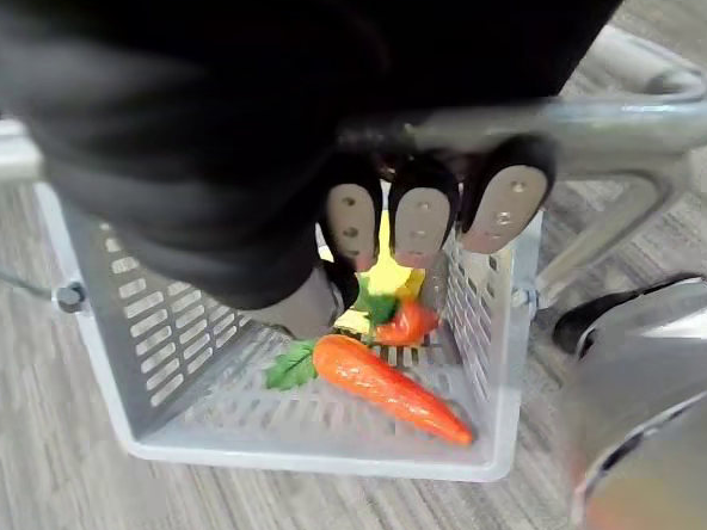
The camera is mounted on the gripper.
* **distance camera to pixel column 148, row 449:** 24.3 centimetres
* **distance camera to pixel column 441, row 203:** 8.2 centimetres
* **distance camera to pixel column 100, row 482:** 74.8 centimetres
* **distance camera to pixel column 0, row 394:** 86.8 centimetres
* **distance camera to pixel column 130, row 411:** 25.7 centimetres
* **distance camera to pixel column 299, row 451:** 25.0 centimetres
